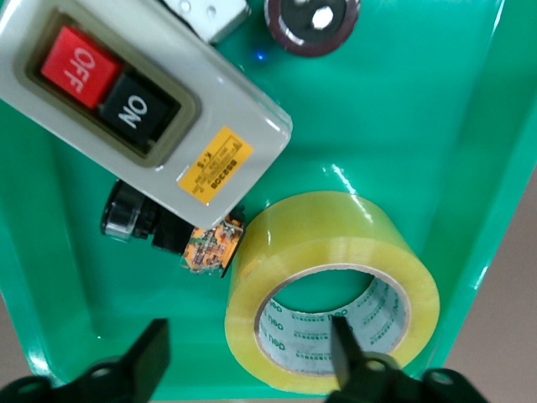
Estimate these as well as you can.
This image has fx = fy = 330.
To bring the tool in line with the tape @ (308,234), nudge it right.
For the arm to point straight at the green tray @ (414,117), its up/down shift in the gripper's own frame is 106 mm up.
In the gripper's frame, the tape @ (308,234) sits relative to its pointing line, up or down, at 49 mm up.
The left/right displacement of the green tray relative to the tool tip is 84 mm to the right.
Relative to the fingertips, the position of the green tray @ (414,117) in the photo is higher.
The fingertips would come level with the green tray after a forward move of 10 mm.
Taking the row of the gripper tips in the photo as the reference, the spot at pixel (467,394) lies below it.
